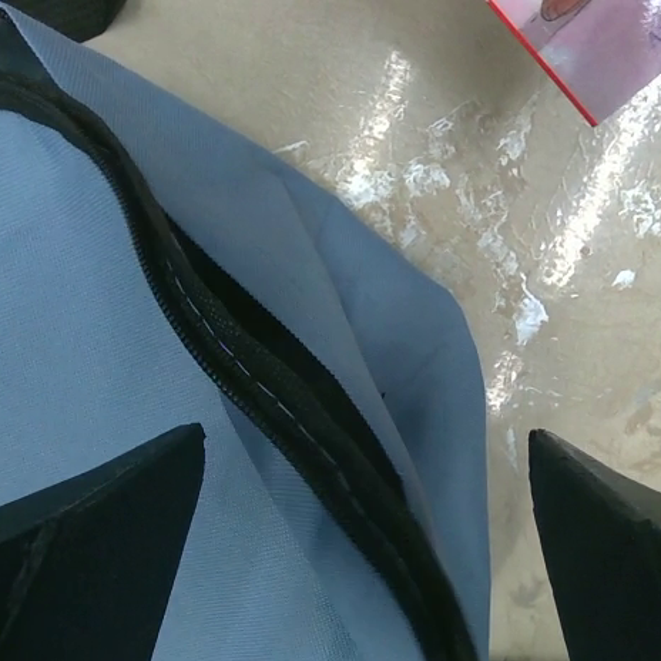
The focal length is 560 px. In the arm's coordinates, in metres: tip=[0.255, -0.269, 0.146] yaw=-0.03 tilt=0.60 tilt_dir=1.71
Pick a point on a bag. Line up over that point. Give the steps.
Bag: pixel (61, 314)
Spot straight below the gripper: (364, 438)
Offset right in the image ≈ -0.095 m
Offset up in the image ≈ 0.027 m
Image right, in the arm's axes = (cos(yaw), sin(yaw)) = (cos(-0.03), sin(-0.03)) = (1.000, -0.030)
Image up, in the arm's axes = (-sin(yaw), cos(yaw)) = (0.030, 1.000)
Move = offset right × image right + offset up × image up = -0.095 × (1.000, -0.030) + 0.027 × (0.030, 1.000) = (-0.094, 0.030) m
New position = tip + move = (0.255, -0.269) + (-0.094, 0.030) = (0.161, -0.239) m
Distance to move = √((-0.094)² + 0.030²) = 0.099 m
Lined up already (within 0.02 m)? 0.099 ≥ 0.02, so no
